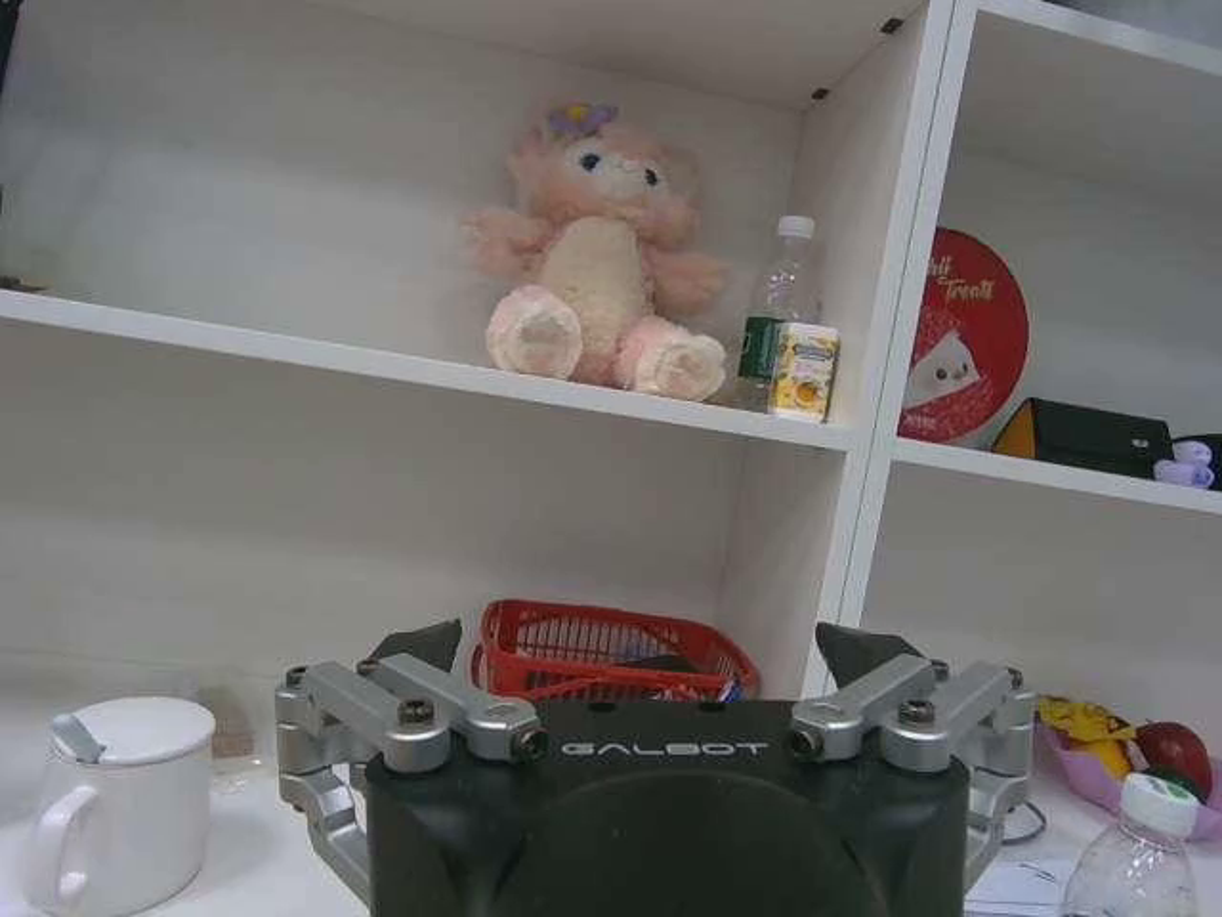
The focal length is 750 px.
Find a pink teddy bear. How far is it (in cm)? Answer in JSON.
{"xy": [594, 258], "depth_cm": 65.3}
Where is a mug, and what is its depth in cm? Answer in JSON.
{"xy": [121, 805], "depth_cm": 41.5}
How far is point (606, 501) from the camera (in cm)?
80.0
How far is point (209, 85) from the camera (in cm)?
70.8
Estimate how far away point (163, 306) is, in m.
0.721
